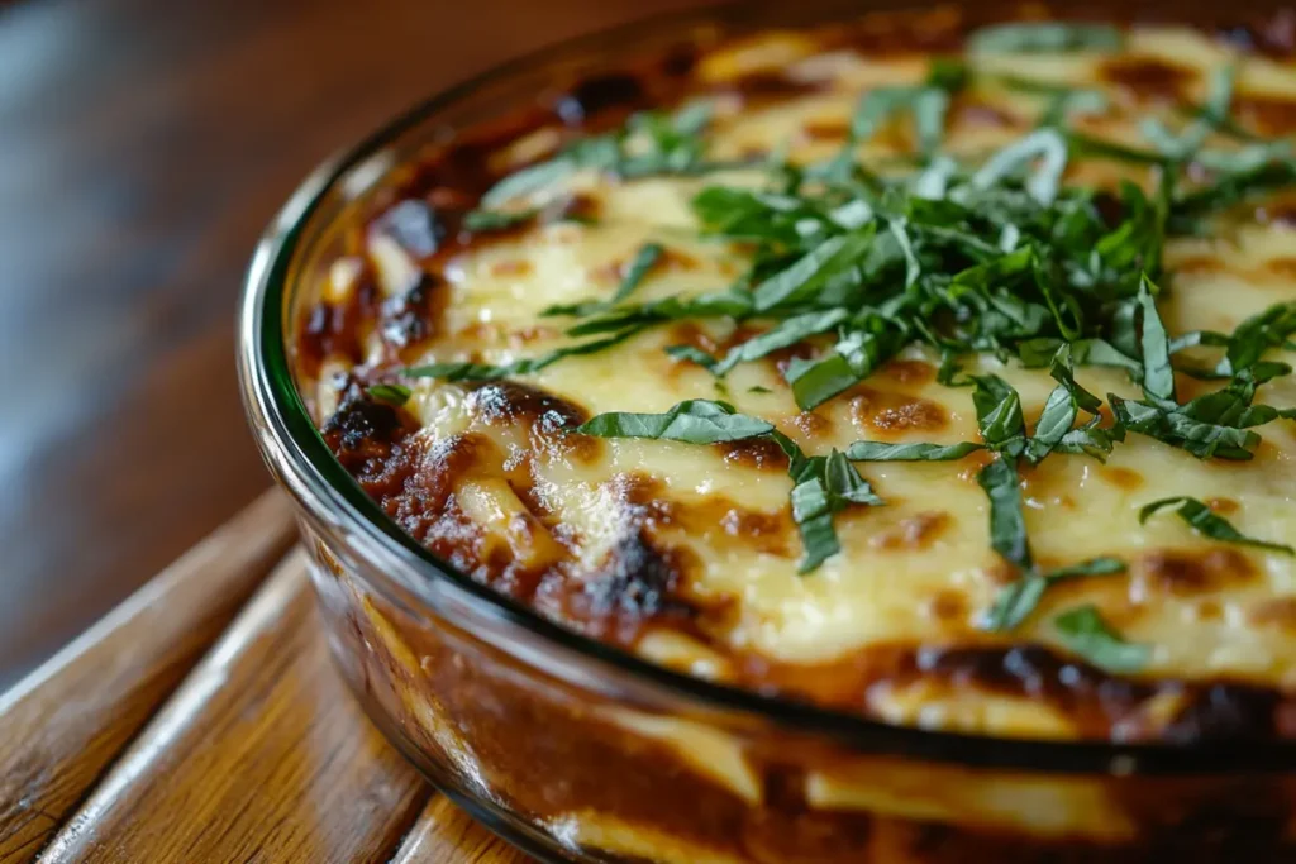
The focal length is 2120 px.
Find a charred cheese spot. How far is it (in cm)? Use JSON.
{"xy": [534, 418], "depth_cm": 35.6}
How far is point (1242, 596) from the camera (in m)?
0.315
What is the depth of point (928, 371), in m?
0.368
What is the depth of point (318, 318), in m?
0.402
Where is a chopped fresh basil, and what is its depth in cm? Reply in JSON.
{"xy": [682, 423], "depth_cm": 35.0}
